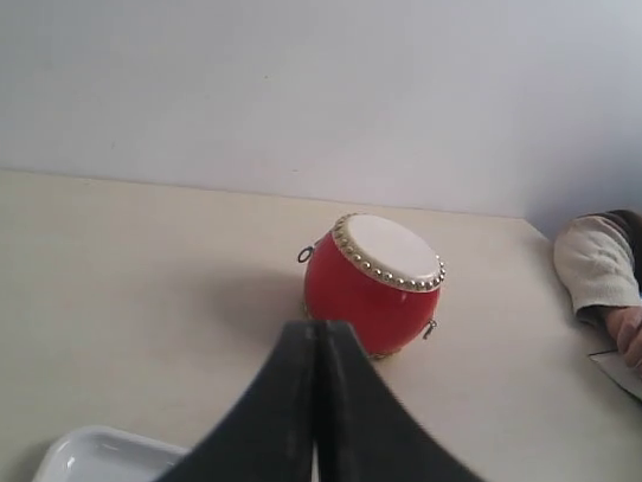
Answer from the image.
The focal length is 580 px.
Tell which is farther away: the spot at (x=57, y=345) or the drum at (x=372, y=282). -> drum at (x=372, y=282)
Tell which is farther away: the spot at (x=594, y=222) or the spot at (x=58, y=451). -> spot at (x=594, y=222)
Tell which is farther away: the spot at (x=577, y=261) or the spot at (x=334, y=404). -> spot at (x=577, y=261)
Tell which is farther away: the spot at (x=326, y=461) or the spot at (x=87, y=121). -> spot at (x=87, y=121)
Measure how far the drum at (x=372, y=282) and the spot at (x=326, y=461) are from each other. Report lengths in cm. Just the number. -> 44.7
